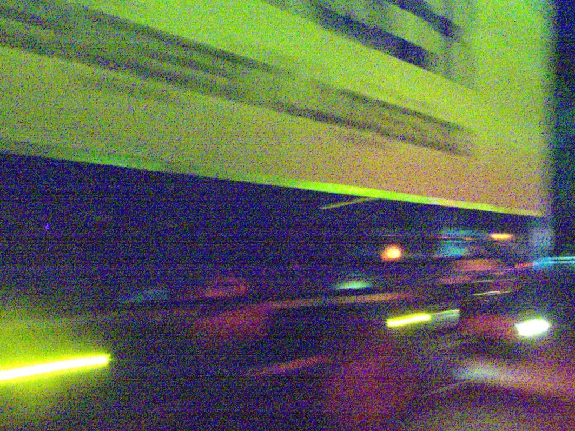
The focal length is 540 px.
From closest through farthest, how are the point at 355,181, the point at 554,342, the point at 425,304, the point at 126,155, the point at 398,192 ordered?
the point at 126,155 < the point at 355,181 < the point at 398,192 < the point at 425,304 < the point at 554,342

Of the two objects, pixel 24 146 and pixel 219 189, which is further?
pixel 219 189

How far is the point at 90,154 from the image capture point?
213 cm

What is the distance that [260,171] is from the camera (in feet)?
9.01

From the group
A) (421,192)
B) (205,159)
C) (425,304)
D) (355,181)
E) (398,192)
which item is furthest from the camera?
(425,304)

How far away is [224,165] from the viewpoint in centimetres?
260

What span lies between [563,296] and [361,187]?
15266 millimetres

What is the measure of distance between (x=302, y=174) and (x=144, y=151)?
1.00 m

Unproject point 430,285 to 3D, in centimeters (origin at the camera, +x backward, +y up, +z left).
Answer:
(-457, -56, -117)

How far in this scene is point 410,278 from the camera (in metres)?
4.46

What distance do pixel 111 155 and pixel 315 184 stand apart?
4.30 ft

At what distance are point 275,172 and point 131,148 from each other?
0.82 metres

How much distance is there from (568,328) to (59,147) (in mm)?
10193

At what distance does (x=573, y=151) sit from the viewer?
5179 centimetres

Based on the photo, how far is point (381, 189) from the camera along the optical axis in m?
3.56

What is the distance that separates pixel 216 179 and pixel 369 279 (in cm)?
176

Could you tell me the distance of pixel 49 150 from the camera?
2.02 meters

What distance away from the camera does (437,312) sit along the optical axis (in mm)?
5222

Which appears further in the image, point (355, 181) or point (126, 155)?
point (355, 181)

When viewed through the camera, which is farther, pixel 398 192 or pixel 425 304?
pixel 425 304

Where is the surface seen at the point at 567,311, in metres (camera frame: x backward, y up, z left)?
(-12.69, -2.10, -6.23)

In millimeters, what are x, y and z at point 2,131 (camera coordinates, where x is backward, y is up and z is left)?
(-1890, 297, 1045)

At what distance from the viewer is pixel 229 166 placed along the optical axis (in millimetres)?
2620
